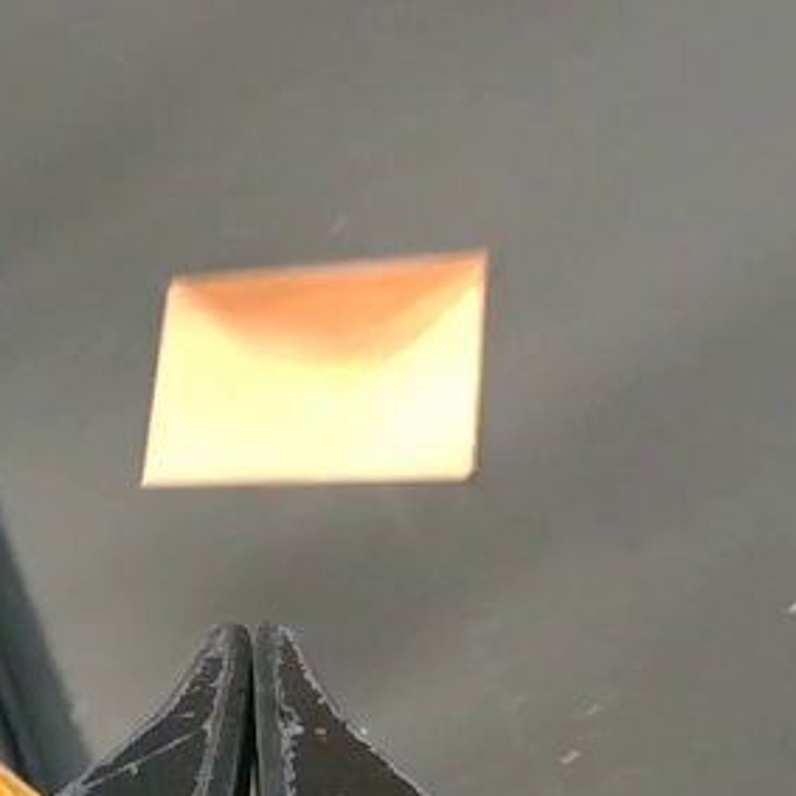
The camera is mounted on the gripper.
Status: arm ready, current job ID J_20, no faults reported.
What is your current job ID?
J_20
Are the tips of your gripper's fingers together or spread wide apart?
The tips of my gripper's fingers are close together.
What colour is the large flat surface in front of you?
The surface is grey.
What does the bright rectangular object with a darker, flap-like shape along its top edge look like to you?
An envelope
